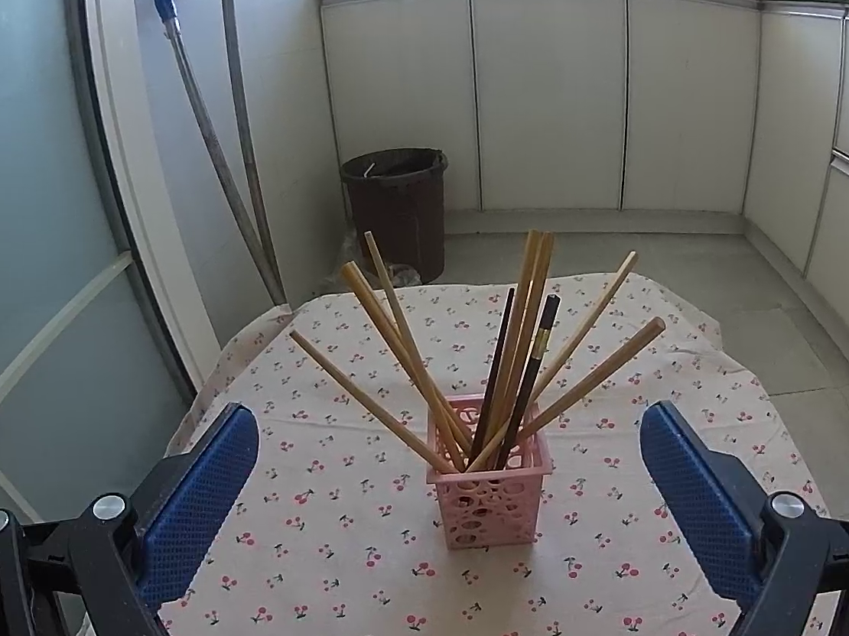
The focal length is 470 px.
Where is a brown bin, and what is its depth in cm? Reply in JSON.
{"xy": [398, 214], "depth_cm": 105.7}
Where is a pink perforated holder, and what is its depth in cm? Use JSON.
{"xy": [491, 485], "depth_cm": 27.3}
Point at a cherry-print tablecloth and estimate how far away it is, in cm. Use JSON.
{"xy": [375, 619], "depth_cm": 26.7}
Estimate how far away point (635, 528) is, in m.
0.315
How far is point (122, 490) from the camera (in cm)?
34.4
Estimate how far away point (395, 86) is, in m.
1.175
